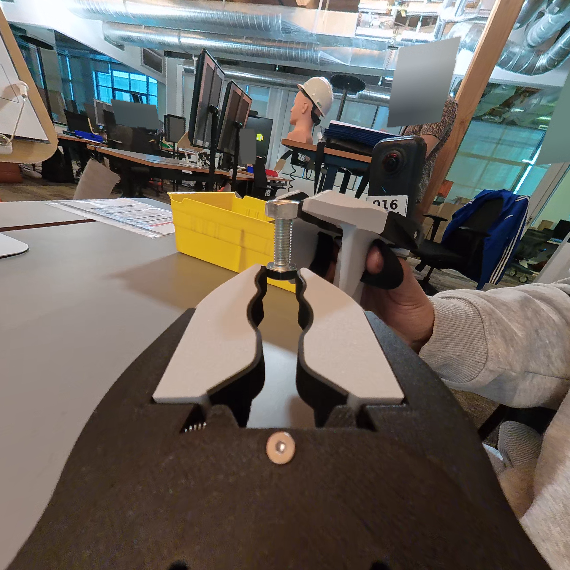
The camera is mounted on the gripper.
Comparing the surface at (28,328) with the surface at (49,491), the nearer to the camera is the surface at (49,491).
Of the pair the surface at (453,215) and the surface at (566,472), the one farther out is the surface at (453,215).
Measured in 3D, the distance from the surface at (49,491) to the surface at (468,74) is 322 cm.
Measured from the camera, the surface at (468,74) is 206 cm away.
Between the surface at (157,166) and the surface at (484,6), the lens is nearest to the surface at (157,166).
The distance separating the surface at (157,166) and the surface at (566,472) is roughly 247 cm.
